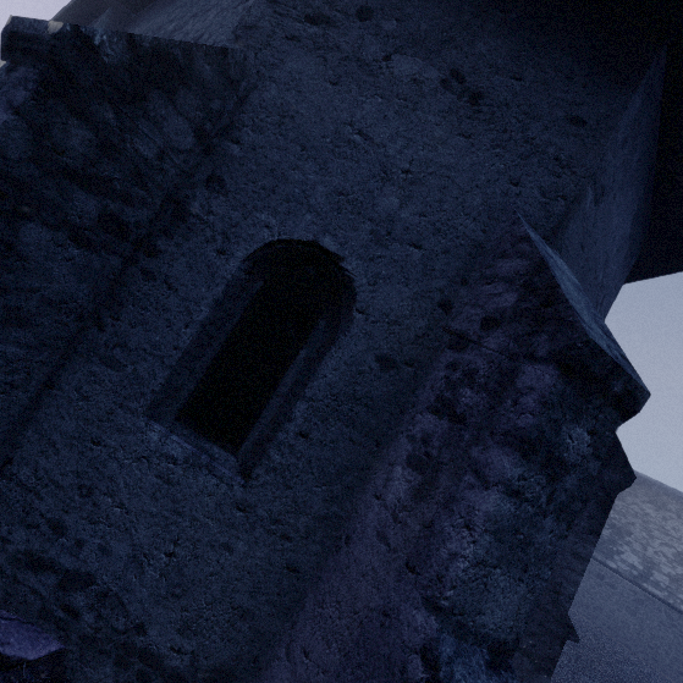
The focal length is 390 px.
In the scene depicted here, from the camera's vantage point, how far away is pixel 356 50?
3443mm

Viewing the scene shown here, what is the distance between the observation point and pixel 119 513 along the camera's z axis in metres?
2.91

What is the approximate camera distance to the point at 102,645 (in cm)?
281

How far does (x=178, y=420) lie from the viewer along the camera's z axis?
10.2ft

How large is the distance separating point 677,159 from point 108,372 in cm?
624

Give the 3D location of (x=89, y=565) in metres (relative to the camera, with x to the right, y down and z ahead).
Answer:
(-1.89, 1.67, 2.86)

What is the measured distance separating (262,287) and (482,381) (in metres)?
1.87

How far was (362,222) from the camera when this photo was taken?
10.7ft

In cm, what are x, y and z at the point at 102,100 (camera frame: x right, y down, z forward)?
(-152, -152, 240)

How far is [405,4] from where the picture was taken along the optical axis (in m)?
3.52

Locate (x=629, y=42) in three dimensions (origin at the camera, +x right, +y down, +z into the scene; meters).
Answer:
(2.56, -2.66, 3.57)

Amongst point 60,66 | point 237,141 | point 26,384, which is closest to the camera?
point 60,66

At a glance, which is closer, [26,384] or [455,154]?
[26,384]

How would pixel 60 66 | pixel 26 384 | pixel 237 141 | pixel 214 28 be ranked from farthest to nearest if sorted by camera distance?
pixel 214 28 > pixel 237 141 > pixel 26 384 > pixel 60 66

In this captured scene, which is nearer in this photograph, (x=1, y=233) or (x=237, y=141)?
(x=1, y=233)

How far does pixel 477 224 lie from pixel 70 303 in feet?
10.7

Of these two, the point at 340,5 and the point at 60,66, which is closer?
the point at 60,66

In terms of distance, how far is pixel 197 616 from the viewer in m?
2.86

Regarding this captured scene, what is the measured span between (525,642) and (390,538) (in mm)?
3418

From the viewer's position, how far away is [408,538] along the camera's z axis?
7.89 feet

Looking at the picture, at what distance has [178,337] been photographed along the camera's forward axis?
308 cm

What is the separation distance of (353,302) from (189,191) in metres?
1.67

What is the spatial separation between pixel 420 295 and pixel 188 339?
1.91 m
